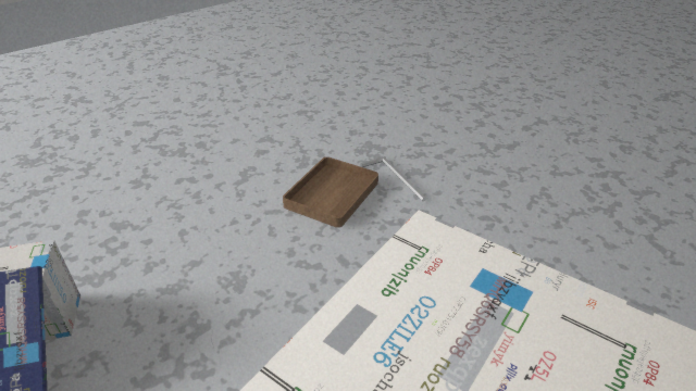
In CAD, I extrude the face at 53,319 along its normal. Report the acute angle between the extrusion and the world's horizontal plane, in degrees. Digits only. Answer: 0
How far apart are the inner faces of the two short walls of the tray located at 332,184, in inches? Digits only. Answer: 2.6
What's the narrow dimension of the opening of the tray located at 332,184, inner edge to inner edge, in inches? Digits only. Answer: 2.0
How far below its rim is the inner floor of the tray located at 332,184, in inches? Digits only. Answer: 0.3
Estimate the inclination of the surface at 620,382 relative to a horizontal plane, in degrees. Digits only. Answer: 0
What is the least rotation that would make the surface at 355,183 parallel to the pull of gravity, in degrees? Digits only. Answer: 90
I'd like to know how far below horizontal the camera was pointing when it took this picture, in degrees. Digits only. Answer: 38
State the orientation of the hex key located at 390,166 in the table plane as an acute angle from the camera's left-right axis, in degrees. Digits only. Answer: 63
